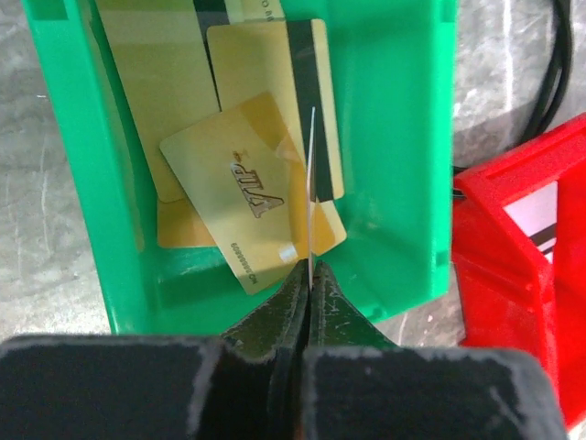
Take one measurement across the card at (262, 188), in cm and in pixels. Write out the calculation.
Real size ≈ 5.3 cm
Edges: (203, 219), (304, 168)
Size in pixels = sqrt((304 - 203)^2 + (219 - 168)^2) = 113 px
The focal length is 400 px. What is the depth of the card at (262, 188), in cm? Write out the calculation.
Distance from the camera = focal length * real size / size in pixels = 400 * 5.3 / 113 = 18.8 cm
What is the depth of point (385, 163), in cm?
17.0
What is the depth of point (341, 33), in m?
0.177
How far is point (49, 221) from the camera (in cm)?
16.1
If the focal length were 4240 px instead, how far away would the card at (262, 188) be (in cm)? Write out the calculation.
Distance from the camera = focal length * real size / size in pixels = 4240 * 5.3 / 113 = 198.9 cm
